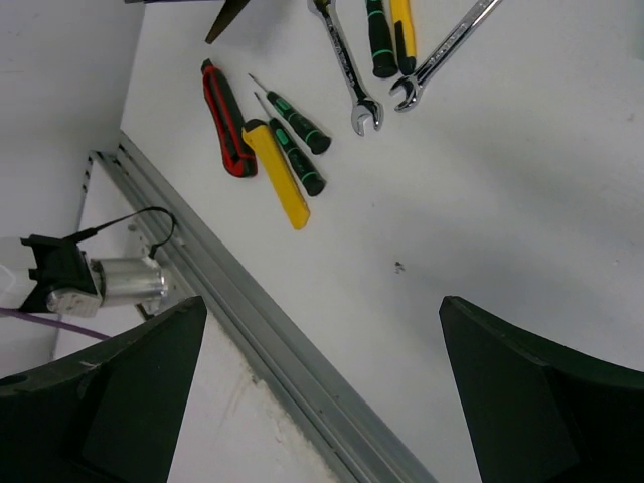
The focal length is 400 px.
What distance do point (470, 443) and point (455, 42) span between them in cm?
27.7

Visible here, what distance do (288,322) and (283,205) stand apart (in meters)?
0.115

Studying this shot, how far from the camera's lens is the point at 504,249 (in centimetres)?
25.3

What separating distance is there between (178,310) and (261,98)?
32.9 cm

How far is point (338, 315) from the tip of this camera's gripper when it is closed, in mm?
204

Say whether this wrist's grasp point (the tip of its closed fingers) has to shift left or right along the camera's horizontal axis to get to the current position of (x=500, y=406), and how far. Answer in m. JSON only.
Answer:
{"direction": "right", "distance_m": 0.046}

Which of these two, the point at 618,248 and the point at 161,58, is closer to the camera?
the point at 618,248

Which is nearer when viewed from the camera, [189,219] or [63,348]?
[189,219]

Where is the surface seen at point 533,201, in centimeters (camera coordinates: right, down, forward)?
(12.7, -2.6, 24.1)

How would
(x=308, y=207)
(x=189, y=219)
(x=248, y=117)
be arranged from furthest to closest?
1. (x=189, y=219)
2. (x=248, y=117)
3. (x=308, y=207)

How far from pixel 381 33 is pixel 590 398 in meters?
0.296

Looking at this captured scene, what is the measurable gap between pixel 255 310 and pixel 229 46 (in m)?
0.296

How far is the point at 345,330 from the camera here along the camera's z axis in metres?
0.344

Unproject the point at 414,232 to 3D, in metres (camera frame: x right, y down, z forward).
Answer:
(0.065, -0.008, 0.297)

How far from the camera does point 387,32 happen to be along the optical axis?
298mm

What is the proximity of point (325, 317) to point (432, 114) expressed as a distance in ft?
0.632

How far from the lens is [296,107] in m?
0.375

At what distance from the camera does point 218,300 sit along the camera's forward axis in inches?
18.76

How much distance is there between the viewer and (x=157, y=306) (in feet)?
1.801

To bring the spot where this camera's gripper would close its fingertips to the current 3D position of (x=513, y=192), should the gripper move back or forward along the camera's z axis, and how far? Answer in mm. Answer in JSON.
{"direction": "forward", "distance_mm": 100}

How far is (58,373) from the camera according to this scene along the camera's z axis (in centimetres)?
8.0

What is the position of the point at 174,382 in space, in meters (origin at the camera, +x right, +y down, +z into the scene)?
(-0.047, 0.042, 0.120)

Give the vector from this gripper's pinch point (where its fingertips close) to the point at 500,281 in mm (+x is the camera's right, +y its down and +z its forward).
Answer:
(115, 1, 107)

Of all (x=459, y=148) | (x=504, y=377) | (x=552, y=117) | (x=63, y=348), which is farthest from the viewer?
(x=63, y=348)

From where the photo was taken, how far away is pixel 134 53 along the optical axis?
607mm

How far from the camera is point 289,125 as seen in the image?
380 millimetres
